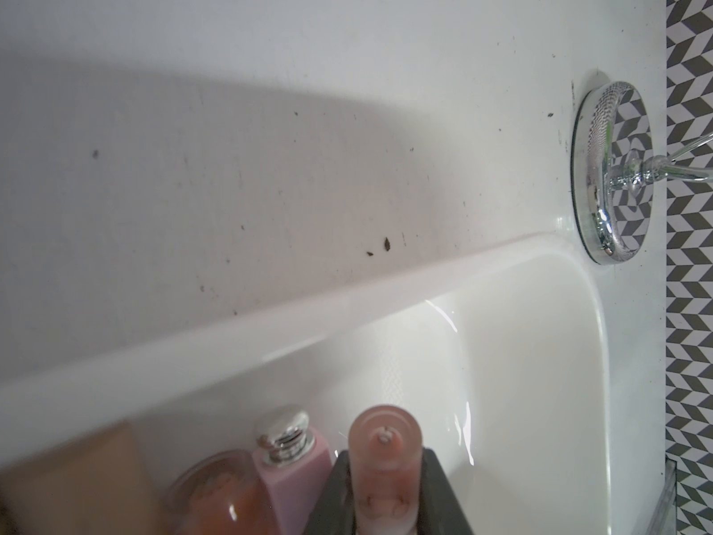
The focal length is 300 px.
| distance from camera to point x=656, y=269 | 15 inches |
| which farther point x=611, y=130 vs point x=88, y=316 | point x=611, y=130 |
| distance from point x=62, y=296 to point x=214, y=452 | 2 inches |
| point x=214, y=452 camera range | 4 inches |
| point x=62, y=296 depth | 3 inches |
